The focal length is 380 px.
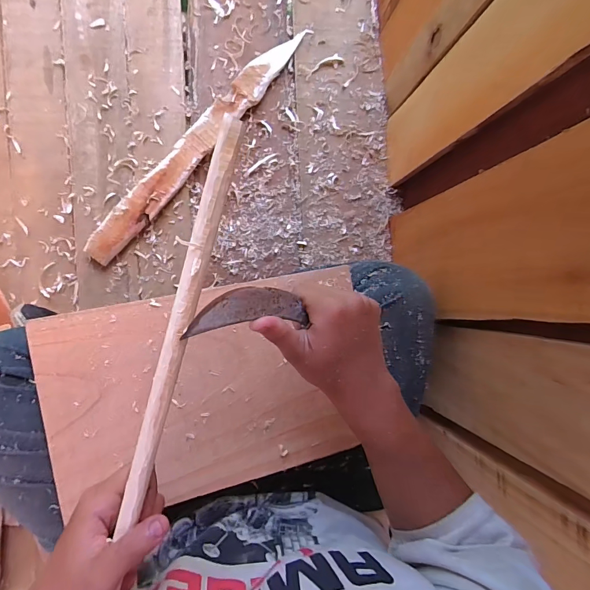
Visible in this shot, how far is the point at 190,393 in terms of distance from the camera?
389 mm

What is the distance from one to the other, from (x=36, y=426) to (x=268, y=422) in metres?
0.228

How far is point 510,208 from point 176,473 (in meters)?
0.440

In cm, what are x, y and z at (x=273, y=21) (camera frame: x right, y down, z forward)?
(-3.6, -46.0, 63.8)

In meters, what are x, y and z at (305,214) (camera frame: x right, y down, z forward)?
(0.018, -0.137, 0.642)

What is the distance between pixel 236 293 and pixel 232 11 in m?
0.604

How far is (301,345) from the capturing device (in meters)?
0.293

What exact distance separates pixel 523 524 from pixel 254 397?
31.6cm

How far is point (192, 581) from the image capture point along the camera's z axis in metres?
0.313

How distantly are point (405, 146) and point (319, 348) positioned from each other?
43.4 cm

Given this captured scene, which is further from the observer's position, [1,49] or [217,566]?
[1,49]

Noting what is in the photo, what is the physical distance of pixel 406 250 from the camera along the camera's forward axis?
61.8 centimetres

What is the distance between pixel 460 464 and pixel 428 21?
0.601 meters

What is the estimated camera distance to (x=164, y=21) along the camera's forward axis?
2.008ft

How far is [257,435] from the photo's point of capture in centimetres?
40.3

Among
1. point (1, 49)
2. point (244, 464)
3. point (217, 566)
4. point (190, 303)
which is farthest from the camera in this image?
point (1, 49)

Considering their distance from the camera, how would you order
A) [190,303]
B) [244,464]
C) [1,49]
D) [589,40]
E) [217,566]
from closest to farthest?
[190,303] < [589,40] < [217,566] < [244,464] < [1,49]

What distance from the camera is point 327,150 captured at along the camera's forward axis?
646 millimetres

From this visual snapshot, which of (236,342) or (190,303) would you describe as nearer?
(190,303)

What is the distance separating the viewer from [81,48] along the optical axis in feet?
1.939

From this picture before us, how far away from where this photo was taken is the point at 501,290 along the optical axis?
41.5 cm

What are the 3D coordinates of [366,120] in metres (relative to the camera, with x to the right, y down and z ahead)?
(0.123, -0.300, 0.652)

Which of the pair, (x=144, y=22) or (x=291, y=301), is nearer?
(x=291, y=301)
